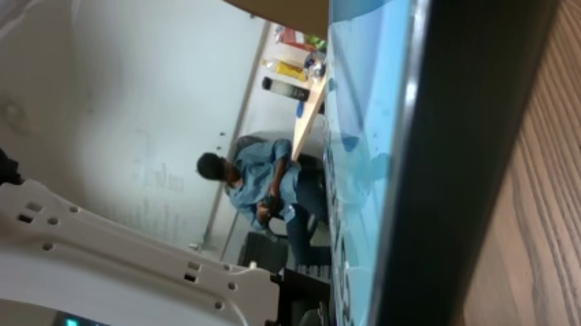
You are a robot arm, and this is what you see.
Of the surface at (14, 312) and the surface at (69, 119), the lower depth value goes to the surface at (69, 119).
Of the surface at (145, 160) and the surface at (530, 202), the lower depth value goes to the surface at (530, 202).
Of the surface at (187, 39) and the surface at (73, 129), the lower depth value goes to the surface at (187, 39).
